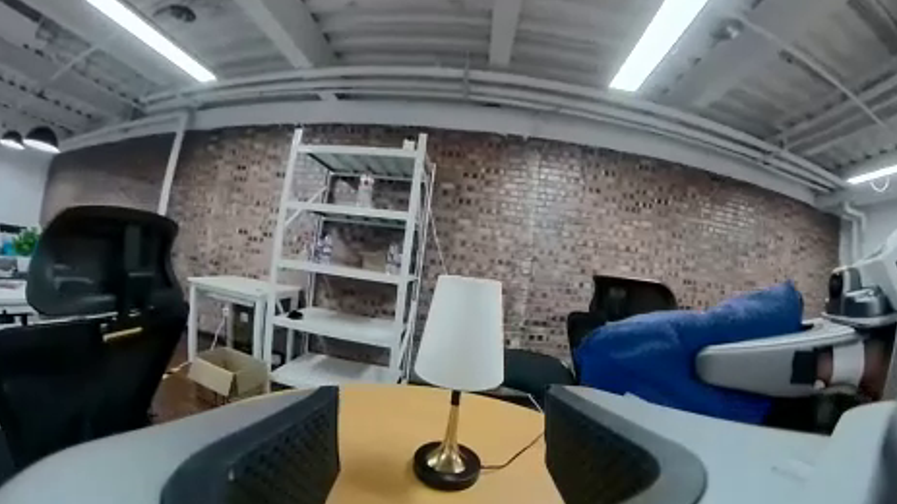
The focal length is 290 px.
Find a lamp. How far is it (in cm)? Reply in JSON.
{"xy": [462, 344], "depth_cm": 44.2}
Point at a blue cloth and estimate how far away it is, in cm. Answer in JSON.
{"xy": [646, 353], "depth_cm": 17.0}
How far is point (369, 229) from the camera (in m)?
2.446
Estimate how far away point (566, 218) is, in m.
2.404
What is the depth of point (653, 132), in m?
2.264
